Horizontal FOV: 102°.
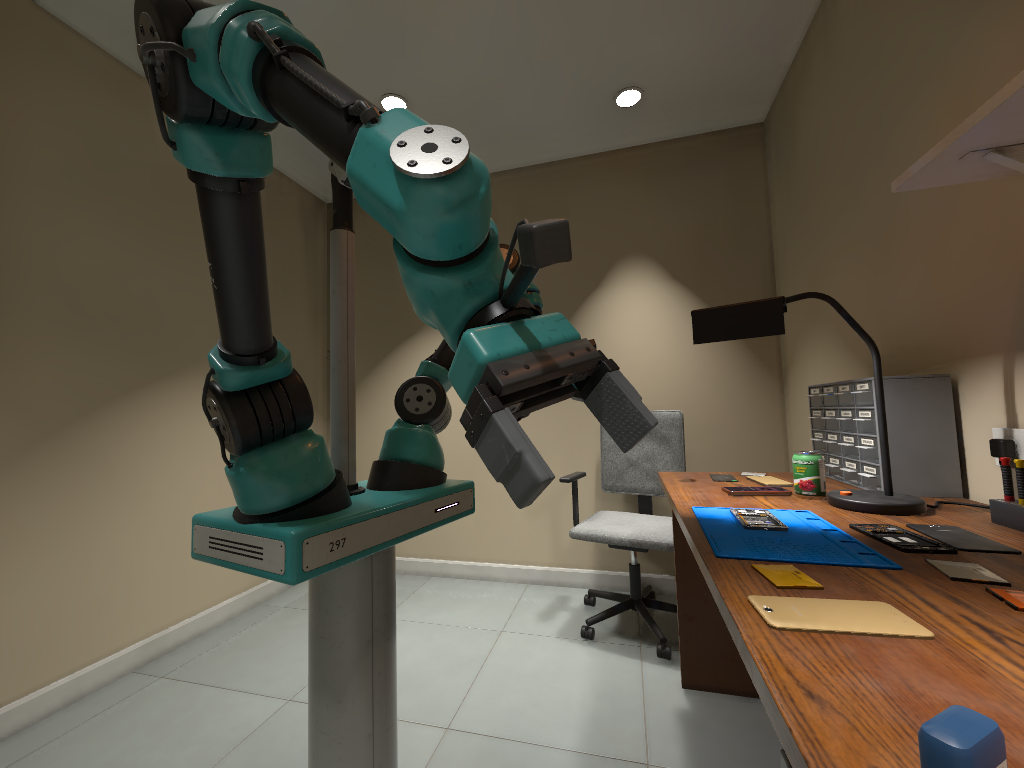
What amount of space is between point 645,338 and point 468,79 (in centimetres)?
153.2

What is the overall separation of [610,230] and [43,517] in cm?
275.3

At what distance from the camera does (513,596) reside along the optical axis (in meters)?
2.259

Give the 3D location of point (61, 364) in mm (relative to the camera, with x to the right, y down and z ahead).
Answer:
(-1633, -71, 1519)

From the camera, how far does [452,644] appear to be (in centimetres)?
180.5

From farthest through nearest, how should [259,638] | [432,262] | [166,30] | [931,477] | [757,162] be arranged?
[757,162], [259,638], [931,477], [166,30], [432,262]

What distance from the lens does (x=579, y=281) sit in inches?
96.56

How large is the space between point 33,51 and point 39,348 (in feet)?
3.465

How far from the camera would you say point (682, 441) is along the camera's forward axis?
2074mm

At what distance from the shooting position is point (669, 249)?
233.1 cm

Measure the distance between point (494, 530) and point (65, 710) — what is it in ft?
5.920

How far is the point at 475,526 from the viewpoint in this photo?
2531mm

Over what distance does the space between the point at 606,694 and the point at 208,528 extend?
140.3 centimetres

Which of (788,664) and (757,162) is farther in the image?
(757,162)

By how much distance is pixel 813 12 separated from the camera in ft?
5.333

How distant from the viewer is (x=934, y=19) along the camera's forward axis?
1.039 meters

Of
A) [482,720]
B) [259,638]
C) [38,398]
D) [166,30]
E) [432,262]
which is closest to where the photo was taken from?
[432,262]

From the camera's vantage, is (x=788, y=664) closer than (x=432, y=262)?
No

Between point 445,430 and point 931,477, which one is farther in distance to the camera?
point 445,430

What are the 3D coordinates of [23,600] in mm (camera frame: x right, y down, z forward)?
(-1627, 721, 1396)

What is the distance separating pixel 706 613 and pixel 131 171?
2.868 m

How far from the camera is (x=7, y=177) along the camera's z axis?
4.615 ft

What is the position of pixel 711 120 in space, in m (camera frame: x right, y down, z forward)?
(1.057, -1.397, 2.221)
